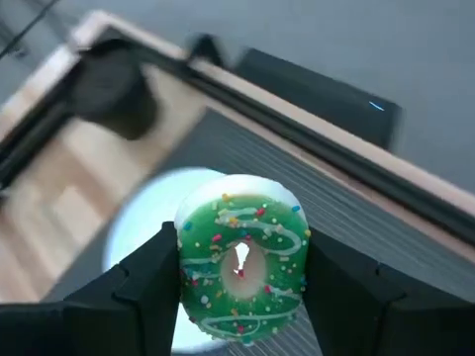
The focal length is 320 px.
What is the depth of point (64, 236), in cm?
43.8
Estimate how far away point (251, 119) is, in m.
0.410
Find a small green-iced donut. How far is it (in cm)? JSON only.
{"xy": [241, 211], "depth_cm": 8.5}
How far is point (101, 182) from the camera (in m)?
0.454
